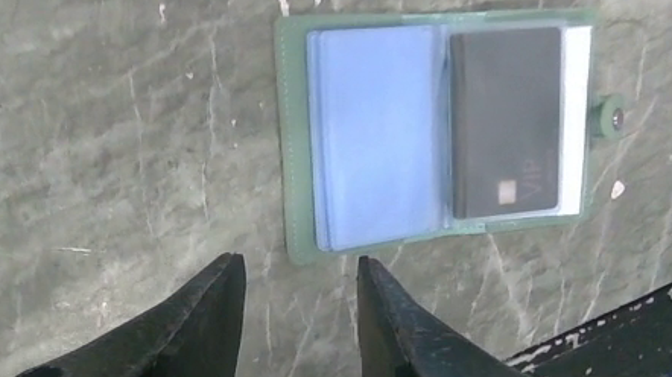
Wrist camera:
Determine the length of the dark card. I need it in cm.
8.6 cm
